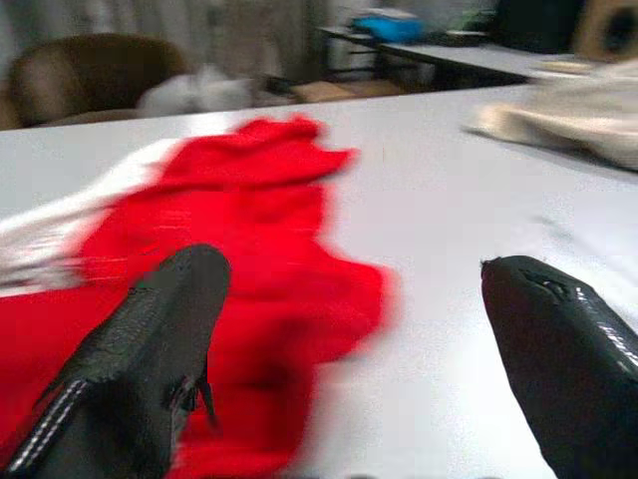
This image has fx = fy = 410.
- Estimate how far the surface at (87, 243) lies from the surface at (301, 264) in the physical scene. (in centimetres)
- Around 16.3cm.
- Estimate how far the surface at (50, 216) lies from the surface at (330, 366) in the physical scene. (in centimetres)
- Around 26.3cm.
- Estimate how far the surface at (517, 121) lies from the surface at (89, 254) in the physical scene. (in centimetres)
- Around 53.2cm.
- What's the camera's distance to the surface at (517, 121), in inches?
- Roughly 21.7in from the viewpoint.
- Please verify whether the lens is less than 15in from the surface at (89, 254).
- Yes
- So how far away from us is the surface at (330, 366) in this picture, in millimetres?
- That's 223mm.
